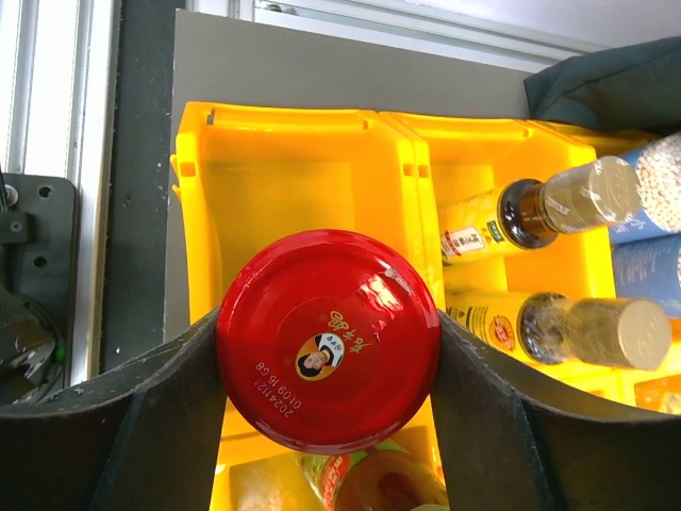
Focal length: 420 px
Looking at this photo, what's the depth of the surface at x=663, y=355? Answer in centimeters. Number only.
16.3
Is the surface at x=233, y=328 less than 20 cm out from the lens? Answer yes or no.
yes
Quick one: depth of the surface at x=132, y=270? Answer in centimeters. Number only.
26.8
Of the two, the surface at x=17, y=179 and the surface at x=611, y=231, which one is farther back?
surface at x=611, y=231
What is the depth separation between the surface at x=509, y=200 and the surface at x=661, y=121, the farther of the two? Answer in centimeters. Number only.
5.9
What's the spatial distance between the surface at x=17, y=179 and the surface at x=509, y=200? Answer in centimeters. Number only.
26.9
